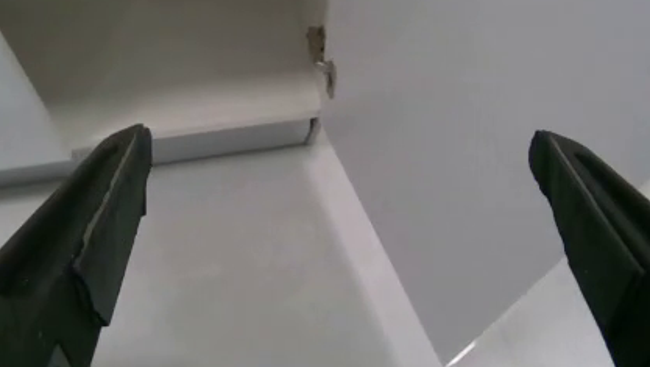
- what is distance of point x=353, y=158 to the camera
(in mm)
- 651 mm
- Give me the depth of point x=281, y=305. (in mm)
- 705 mm
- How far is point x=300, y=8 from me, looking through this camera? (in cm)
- 79.3 cm
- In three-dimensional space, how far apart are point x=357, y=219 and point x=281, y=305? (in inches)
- 6.7 in
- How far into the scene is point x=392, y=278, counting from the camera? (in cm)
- 72.9 cm
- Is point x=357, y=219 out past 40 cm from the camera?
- yes
